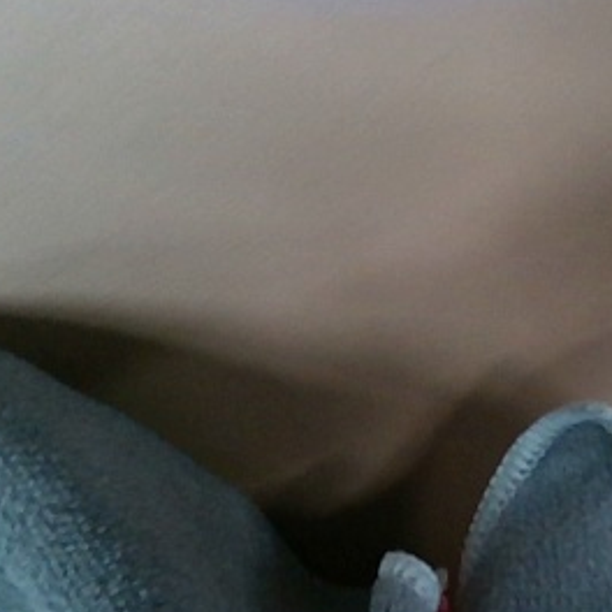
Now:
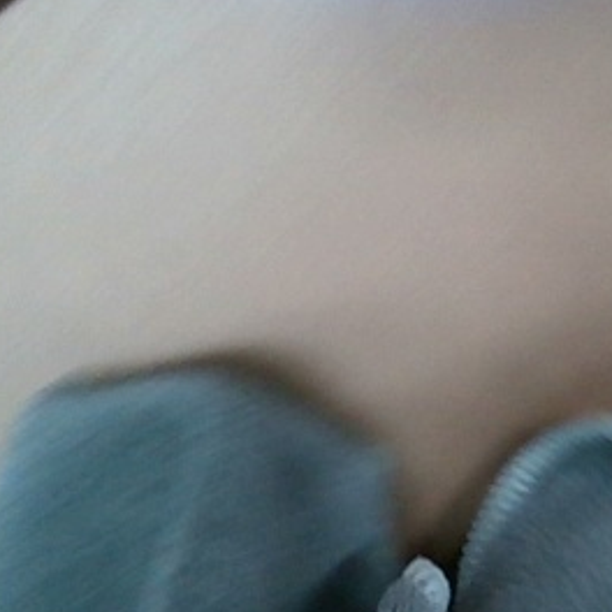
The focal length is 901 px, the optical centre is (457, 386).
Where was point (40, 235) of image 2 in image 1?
out of view
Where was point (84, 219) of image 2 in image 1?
out of view
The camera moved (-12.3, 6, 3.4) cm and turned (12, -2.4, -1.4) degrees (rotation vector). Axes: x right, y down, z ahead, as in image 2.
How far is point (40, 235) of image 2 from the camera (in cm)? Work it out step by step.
In image 1: out of view, so can't triangulate
Estimated depth ≈ 17.4 cm
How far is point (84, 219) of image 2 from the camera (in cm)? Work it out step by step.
In image 1: out of view, so can't triangulate
Estimated depth ≈ 17.2 cm
